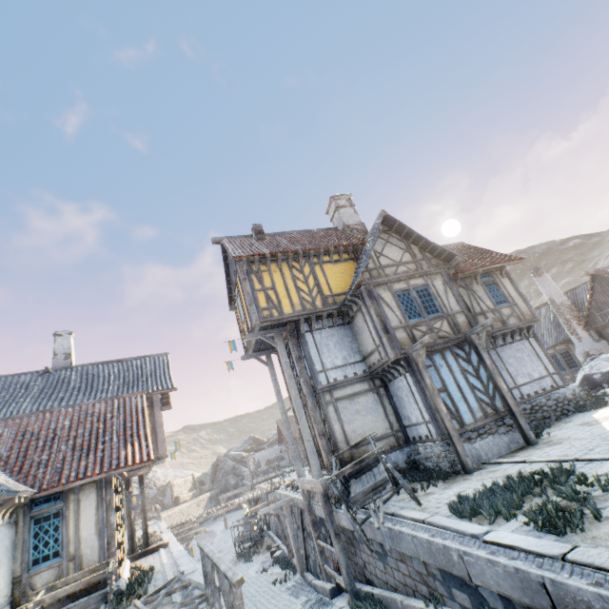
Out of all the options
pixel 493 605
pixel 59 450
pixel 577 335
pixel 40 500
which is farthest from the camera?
pixel 577 335

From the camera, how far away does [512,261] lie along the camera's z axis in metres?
15.1

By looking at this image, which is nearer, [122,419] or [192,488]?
[122,419]

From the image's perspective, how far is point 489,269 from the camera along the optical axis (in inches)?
585

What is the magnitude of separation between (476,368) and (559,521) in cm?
737

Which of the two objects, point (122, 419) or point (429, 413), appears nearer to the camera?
point (429, 413)

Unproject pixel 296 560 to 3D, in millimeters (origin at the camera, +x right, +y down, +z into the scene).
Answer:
(-378, 11988, 14234)

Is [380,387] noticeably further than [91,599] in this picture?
Yes

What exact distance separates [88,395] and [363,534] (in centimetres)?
1472

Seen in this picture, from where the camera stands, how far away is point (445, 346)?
38.0 ft

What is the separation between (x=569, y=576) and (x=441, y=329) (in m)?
8.62

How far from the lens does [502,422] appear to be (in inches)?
416

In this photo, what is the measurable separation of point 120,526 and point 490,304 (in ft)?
56.8

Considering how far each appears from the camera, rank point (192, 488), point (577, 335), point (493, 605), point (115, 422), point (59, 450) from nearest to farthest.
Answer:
point (493, 605), point (59, 450), point (115, 422), point (577, 335), point (192, 488)

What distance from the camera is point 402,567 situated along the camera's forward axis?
712 cm

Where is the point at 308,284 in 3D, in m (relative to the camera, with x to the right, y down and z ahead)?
(0.19, -0.91, 13.53)

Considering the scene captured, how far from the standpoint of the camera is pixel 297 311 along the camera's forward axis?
12727 mm

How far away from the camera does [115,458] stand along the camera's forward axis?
401 inches

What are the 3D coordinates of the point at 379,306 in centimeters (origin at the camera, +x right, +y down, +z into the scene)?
(285, 9, 1163)

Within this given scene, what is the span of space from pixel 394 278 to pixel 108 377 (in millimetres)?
16096

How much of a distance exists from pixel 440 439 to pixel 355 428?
9.84 ft

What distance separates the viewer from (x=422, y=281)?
12.6 m

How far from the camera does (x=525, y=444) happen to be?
10312 mm
